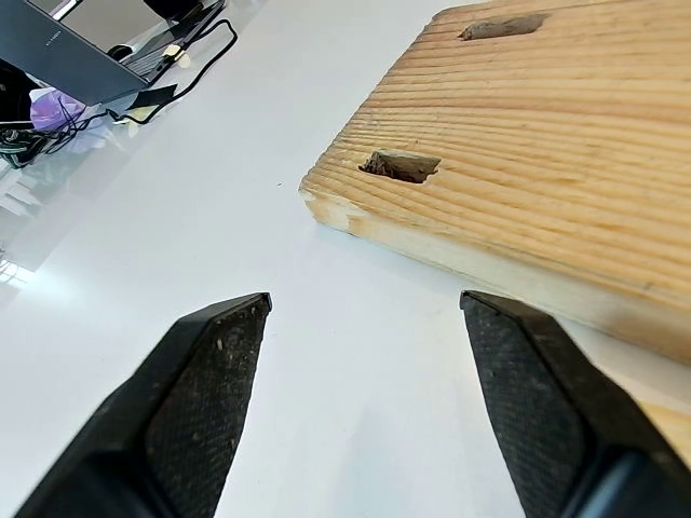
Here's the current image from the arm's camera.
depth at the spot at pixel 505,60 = 6.2 inches.
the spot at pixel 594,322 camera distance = 4.2 inches.
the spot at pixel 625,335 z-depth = 4.1 inches.
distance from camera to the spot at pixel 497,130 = 5.3 inches.
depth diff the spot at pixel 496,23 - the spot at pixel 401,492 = 2.9 inches.
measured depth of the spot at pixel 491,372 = 3.1 inches.
